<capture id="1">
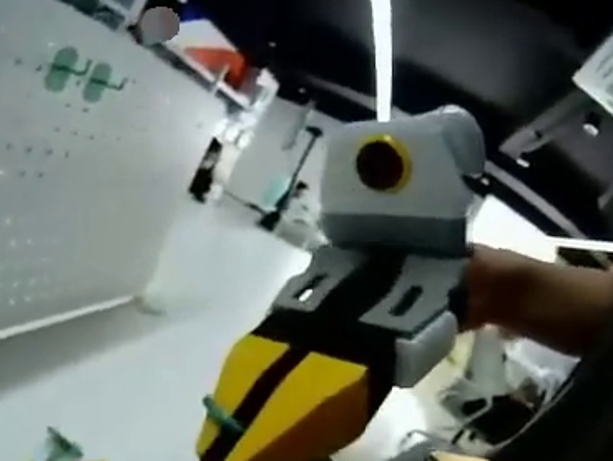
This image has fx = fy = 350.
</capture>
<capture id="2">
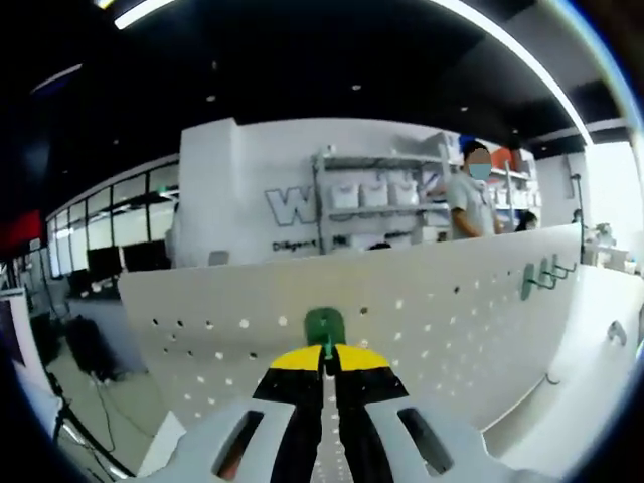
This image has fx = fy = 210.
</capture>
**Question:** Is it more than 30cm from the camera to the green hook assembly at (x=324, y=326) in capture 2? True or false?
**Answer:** false

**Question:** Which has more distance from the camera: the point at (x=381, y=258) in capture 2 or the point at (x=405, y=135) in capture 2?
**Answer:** point at (x=405, y=135) in capture 2

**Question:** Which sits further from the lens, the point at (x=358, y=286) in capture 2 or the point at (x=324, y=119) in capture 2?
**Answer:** point at (x=324, y=119) in capture 2

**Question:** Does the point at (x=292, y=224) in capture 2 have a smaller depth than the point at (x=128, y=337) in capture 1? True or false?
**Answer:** false

